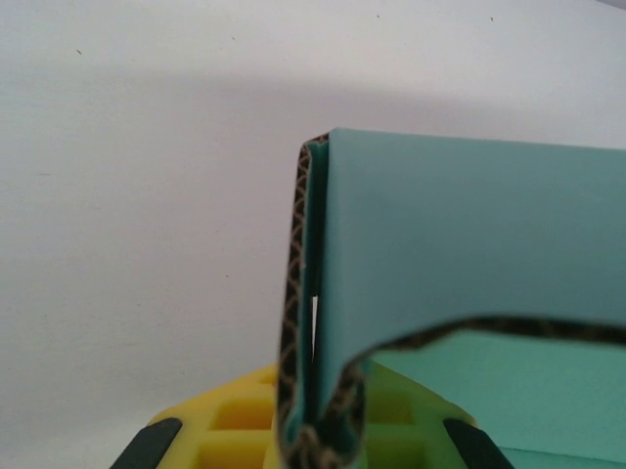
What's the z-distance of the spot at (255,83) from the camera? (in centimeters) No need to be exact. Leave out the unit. 21
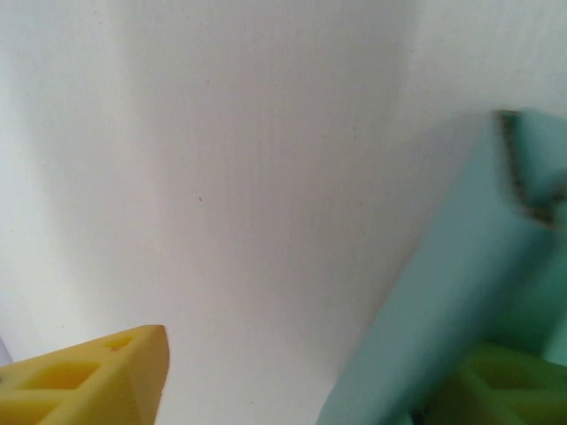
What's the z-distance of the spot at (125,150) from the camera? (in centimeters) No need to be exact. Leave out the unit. 13
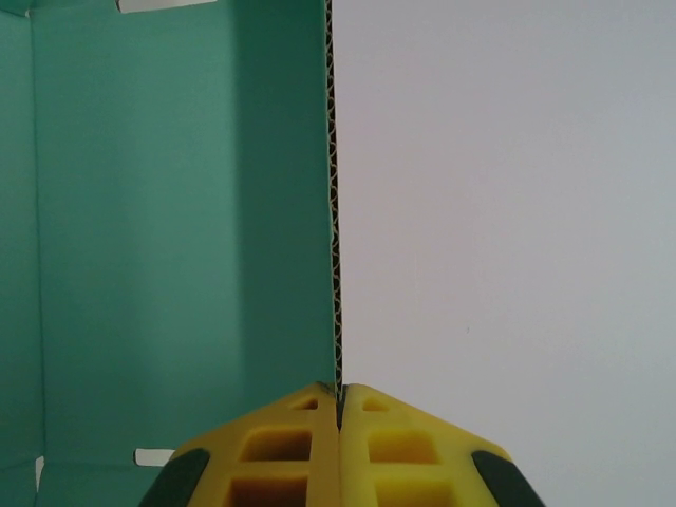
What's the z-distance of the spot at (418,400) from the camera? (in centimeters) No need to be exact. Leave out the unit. 48
